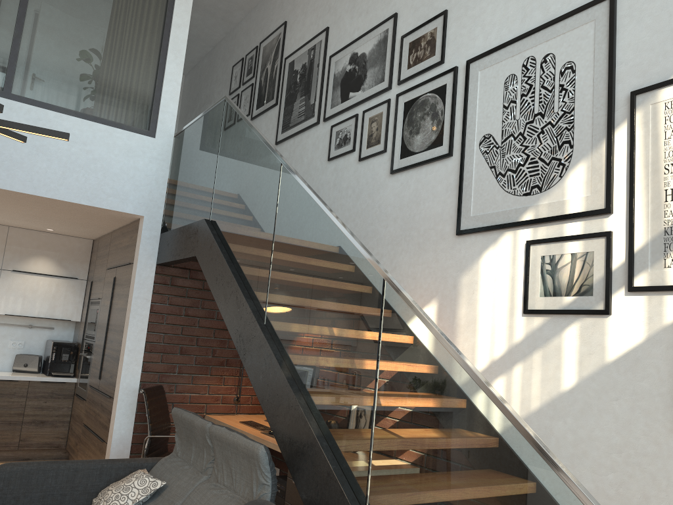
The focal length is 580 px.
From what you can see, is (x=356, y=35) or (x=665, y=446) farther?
(x=356, y=35)

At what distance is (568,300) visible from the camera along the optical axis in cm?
297

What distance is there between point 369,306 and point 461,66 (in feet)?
7.30

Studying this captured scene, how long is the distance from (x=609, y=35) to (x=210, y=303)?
3.76 m

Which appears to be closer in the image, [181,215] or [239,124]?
[239,124]

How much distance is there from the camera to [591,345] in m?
2.84

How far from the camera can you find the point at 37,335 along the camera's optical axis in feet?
21.7

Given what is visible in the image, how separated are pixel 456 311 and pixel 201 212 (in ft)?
6.71

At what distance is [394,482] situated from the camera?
7.09 ft

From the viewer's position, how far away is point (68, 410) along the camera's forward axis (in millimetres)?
6201

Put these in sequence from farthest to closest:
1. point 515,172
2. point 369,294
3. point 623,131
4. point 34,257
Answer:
point 34,257
point 515,172
point 623,131
point 369,294

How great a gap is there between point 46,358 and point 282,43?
4340mm

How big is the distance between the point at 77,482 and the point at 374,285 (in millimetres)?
2248

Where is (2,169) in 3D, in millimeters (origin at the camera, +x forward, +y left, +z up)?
(4445, 2544, 634)

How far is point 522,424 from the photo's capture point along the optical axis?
1.73 metres

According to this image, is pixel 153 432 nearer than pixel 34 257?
Yes

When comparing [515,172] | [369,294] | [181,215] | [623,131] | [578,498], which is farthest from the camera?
[181,215]

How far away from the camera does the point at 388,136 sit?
179 inches

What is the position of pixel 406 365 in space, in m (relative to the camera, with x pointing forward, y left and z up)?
(2.21, -0.27, -0.43)

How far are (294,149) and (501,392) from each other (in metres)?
3.45

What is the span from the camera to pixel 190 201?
4656 mm

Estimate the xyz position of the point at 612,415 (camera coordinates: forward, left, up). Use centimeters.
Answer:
(270, -128, -76)

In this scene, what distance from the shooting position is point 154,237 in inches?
199
